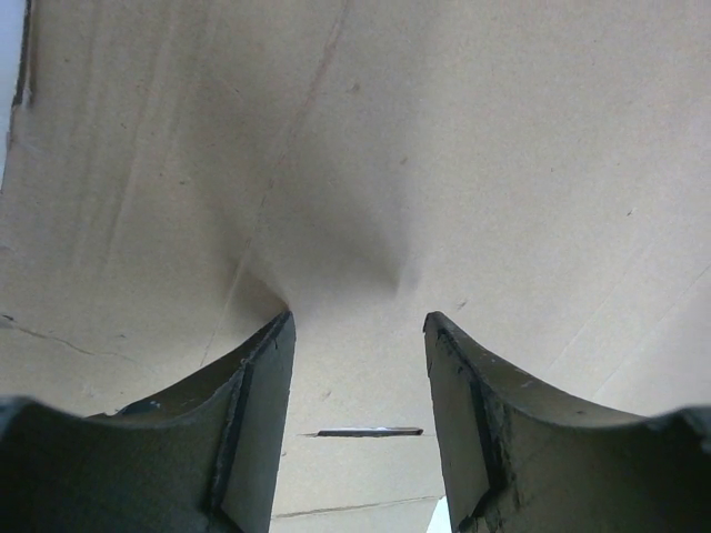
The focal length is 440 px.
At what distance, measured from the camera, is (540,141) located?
14.7cm

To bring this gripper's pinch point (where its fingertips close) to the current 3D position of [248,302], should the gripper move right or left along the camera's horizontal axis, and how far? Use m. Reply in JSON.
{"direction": "left", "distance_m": 0.038}

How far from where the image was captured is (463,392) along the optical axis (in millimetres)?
96

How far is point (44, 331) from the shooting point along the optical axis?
0.403ft

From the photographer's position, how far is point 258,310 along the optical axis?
0.14 m

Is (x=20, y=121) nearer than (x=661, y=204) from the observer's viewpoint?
Yes

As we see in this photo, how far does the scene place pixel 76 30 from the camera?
89mm

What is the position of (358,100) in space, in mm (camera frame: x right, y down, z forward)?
(-1, -45, 117)

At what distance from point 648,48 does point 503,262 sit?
0.09 meters

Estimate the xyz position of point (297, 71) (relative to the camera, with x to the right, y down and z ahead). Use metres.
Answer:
(-0.016, -0.049, 0.108)

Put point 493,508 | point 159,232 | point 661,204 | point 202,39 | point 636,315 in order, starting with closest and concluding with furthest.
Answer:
point 493,508, point 202,39, point 159,232, point 661,204, point 636,315

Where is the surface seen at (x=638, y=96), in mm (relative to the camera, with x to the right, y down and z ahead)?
(97, -60, 150)

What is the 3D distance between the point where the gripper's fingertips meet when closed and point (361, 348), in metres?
0.03

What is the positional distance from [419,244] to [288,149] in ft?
0.19

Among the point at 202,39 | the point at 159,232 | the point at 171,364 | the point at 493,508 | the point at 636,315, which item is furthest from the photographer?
the point at 636,315

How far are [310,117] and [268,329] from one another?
0.200ft

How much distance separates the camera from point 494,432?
0.242ft

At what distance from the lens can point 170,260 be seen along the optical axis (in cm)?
12.4

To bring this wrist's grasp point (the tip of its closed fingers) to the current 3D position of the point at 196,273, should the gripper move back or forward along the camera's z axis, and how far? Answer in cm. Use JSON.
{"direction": "back", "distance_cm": 2.0}

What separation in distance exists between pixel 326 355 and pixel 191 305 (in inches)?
2.21

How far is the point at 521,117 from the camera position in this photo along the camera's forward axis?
138 mm

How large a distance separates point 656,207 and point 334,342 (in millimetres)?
152

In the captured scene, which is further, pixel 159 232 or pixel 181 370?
pixel 181 370

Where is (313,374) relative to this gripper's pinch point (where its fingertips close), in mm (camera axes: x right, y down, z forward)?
(-20, 23, 23)

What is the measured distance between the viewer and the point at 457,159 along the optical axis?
0.14 m

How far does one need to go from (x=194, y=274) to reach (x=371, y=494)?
180 mm

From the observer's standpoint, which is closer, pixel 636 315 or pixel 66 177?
pixel 66 177
